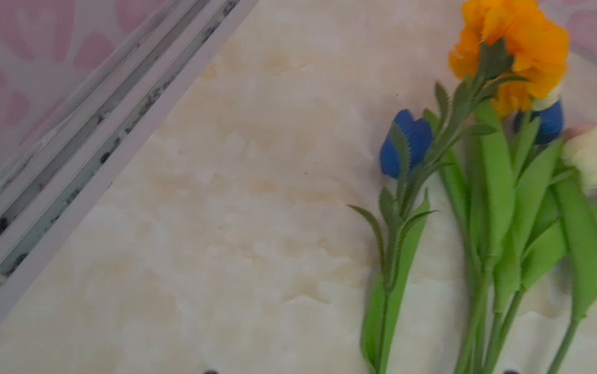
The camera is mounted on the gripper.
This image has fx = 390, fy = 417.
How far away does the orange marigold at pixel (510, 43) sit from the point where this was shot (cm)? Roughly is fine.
around 21 cm
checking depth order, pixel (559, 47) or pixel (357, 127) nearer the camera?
pixel (559, 47)
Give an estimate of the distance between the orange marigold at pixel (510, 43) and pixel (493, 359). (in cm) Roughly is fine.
around 17 cm
